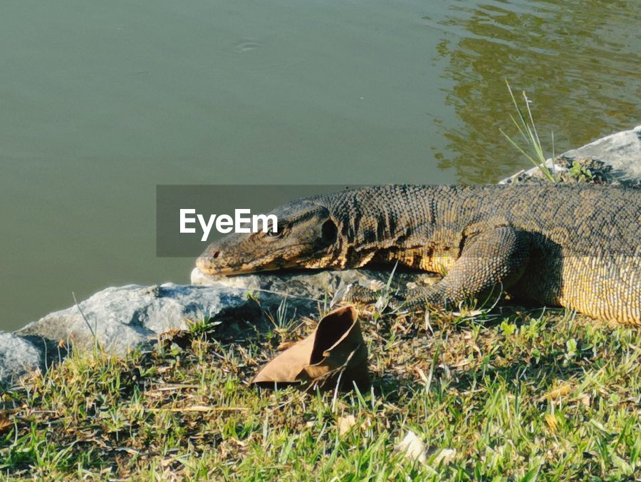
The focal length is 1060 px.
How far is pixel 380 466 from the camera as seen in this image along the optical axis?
11.3ft

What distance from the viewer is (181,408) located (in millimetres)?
4029

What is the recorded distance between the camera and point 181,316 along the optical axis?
4.57 metres

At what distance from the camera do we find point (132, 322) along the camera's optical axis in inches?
179

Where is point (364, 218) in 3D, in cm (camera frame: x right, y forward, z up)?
(23, 550, 12)

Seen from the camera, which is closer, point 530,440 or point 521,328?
point 530,440

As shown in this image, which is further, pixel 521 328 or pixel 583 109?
pixel 583 109

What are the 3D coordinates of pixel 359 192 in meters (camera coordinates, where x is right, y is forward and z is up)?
(0.21, 5.69, 0.26)

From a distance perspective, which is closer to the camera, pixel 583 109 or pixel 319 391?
pixel 319 391

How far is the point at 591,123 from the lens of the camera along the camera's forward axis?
9.25m

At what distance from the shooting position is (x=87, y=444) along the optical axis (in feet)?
12.6

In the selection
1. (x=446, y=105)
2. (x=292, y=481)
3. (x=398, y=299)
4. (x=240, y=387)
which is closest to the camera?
(x=292, y=481)

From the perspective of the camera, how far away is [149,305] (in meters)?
4.63

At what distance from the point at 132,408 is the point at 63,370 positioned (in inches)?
16.3

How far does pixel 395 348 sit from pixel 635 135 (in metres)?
3.02

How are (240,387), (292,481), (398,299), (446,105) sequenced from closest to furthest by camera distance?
(292,481) → (240,387) → (398,299) → (446,105)

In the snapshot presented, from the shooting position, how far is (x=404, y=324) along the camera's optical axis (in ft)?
15.4

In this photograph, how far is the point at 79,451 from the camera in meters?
3.78

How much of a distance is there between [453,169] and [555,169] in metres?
2.20

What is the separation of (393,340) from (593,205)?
1395 millimetres

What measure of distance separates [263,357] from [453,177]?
4.28 m

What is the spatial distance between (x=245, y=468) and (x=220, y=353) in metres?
0.97

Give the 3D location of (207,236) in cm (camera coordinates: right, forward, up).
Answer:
(-77, 718, 3)
